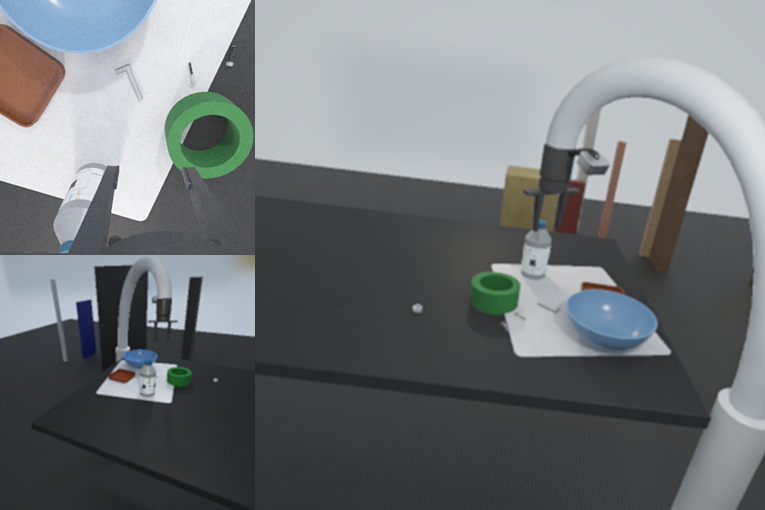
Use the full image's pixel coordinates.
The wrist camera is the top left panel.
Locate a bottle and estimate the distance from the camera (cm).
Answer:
(77, 203), 29.8 cm

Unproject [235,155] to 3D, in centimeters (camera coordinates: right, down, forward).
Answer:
(14.2, 3.7, 31.3)

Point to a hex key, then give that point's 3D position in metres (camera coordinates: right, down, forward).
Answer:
(131, 79), at (0.006, -0.064, 0.325)

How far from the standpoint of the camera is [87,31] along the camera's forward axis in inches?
11.48

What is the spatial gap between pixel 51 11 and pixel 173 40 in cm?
15.2

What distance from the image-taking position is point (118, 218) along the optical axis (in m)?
0.428

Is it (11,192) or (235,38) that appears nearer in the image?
(235,38)

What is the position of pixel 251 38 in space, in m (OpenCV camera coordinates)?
(0.158, -0.114, 0.302)

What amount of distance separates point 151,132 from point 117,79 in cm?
9.2

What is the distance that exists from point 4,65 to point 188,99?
25.0 centimetres

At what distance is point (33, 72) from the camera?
0.334 meters

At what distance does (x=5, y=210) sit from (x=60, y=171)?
0.134m

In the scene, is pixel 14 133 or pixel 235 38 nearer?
pixel 235 38

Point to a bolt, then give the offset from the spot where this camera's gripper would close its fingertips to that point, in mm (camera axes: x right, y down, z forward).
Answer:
(191, 73), offset (68, -102, 145)

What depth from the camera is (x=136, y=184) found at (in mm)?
397

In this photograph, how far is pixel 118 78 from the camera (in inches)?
13.08

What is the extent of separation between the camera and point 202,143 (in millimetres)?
363

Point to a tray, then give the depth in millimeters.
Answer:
(14, 75), 337 millimeters

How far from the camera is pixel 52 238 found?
45.5 cm

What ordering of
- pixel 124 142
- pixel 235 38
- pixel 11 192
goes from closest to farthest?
pixel 235 38 < pixel 124 142 < pixel 11 192

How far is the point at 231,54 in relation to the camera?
12.01 inches
